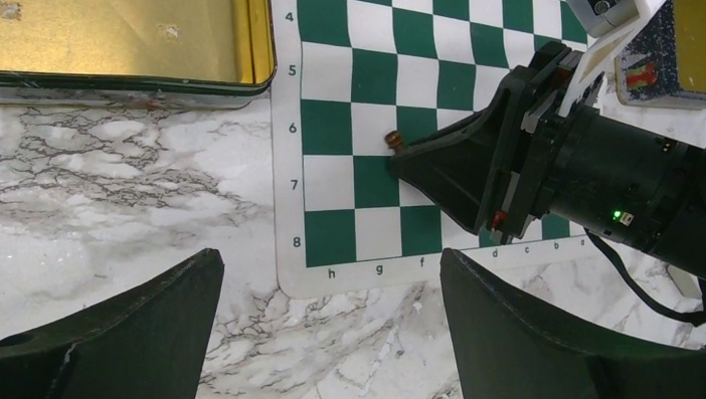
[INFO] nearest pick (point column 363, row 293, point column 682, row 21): point column 363, row 293
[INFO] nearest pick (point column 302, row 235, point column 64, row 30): point column 64, row 30
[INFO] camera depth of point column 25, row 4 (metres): 0.22
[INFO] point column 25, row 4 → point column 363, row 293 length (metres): 0.26
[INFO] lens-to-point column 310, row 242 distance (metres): 0.29
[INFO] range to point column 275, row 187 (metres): 0.28
